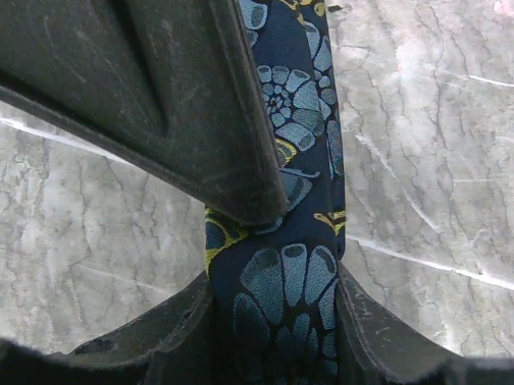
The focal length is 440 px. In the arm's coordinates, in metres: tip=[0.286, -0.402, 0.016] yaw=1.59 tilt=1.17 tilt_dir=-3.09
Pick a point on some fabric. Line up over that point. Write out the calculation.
Fabric: at (271, 263)
Going straight down, the gripper lands at: (283, 269)
Error right in the image: about 0.001 m
Error up in the image: about -0.005 m
Image right, in the arm's axes = (cos(yaw), sin(yaw)) = (cos(1.59), sin(1.59)) = (-0.019, 1.000)
Image up, in the arm's axes = (-sin(yaw), cos(yaw)) = (-1.000, -0.019)
Move = error right * image right + error up * image up = 0.001 * (-0.019, 1.000) + (-0.005) * (-1.000, -0.019) = (0.005, 0.001) m
New position = tip + move = (0.286, -0.402) + (0.005, 0.001) = (0.291, -0.401) m
Length of the move = sqrt(0.005^2 + 0.001^2) = 0.005 m
Lined up before moving (within 0.02 m)? 0.005 < 0.02, so yes
